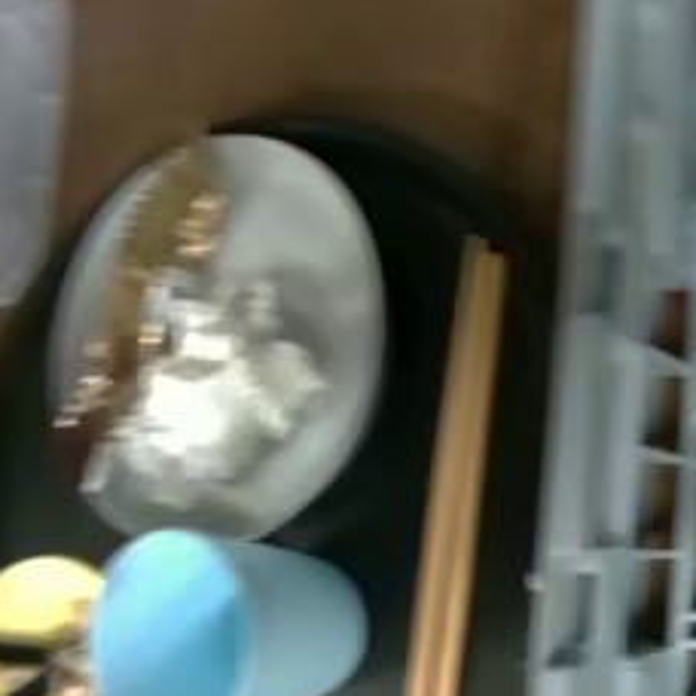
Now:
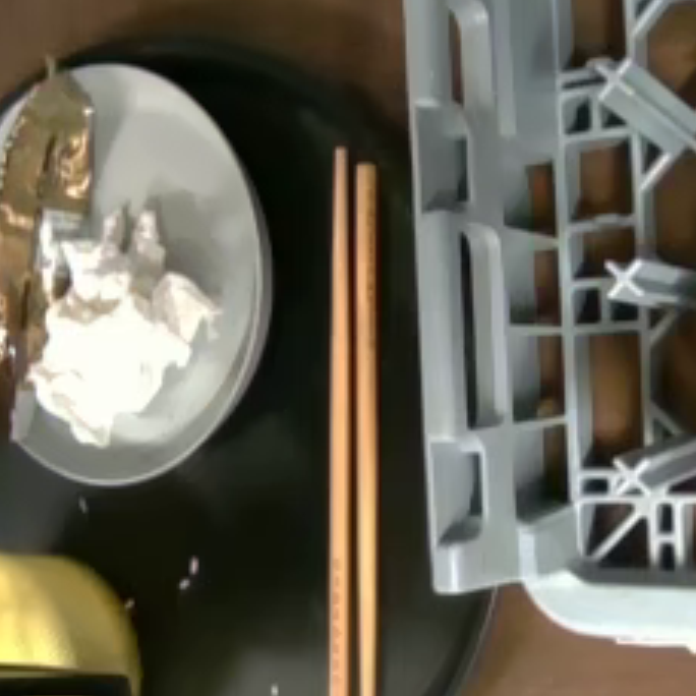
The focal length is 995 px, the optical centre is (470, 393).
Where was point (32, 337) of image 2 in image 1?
[126, 391]
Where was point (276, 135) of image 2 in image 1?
[411, 221]
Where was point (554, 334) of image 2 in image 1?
[673, 464]
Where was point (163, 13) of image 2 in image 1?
[314, 97]
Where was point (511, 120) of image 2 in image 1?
[666, 237]
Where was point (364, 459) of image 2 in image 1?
[451, 570]
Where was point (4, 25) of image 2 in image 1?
[153, 101]
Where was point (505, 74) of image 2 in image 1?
[666, 191]
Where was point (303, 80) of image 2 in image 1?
[443, 181]
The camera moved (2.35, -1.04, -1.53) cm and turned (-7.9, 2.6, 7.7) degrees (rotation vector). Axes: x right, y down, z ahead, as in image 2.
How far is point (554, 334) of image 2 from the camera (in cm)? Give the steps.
In image 1: (673, 464)
Lens distortion: small
Without the rotation = (673, 464) rotated by (7.9, -2.6, -7.7) degrees = (625, 302)
Shift in x = 625 - 554 = 71 px
Pixels from centre = 625 - 470 = 155 px
Depth = (focal length · move right - pixels from centre · move ahead) / shift = (995 · 2.35 - 155 · (-1.53)) / 71 = (2338.25 - (-237.15)) / 71 = 2575.4 / 71 = 36.3 cm
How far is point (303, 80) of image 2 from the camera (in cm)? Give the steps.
In image 1: (443, 181)
Lens distortion: small
Without the rotation = (443, 181) rotated by (7.9, -2.6, -7.7) degrees = (357, 41)
Shift in x = 357 - 303 = 54 px
Pixels from centre = 357 - 470 = -113 px
Depth = (focal length · move right - pixels from centre · move ahead) / shift = (995 · 2.35 - (-113) · (-1.53)) / 54 = (2338.25 - 172.89) / 54 = 2165.36 / 54 = 40.1 cm
